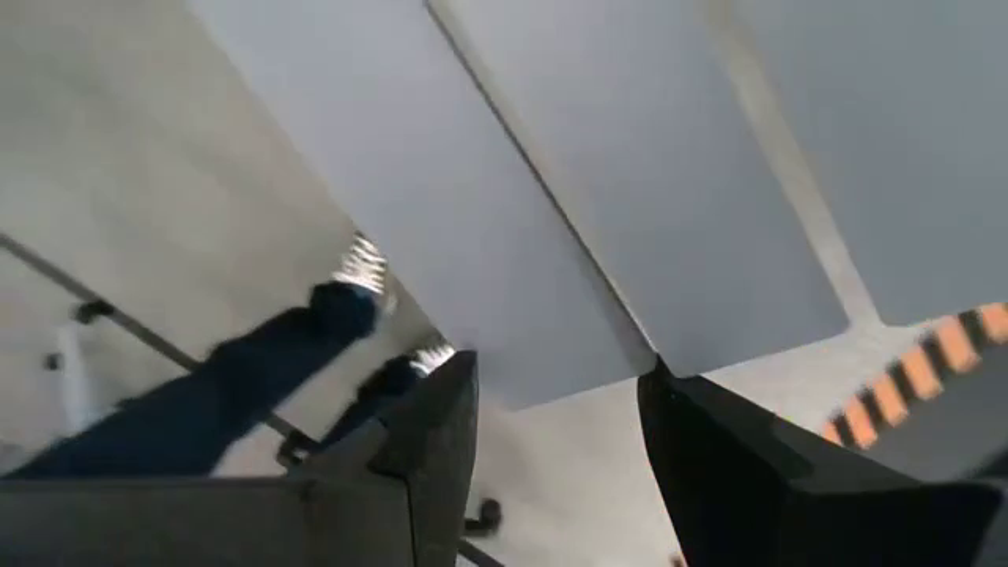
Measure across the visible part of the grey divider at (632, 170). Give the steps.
True size: about 3.3 cm
Edge pixels: (567, 213), (735, 104)
Apparent size = sqrt((735 - 567)^2 + (213 - 104)^2) = 200 px
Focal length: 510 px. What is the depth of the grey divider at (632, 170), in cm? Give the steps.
Depth = focal length * true size / apparent size = 510 * 3.3 / 200 = 8.4 cm
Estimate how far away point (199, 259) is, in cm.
125.7
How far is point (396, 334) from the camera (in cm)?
108.7
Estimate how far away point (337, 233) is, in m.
1.046
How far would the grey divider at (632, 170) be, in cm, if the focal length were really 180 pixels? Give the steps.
Depth = focal length * true size / apparent size = 180 * 3.3 / 200 = 3.0 cm
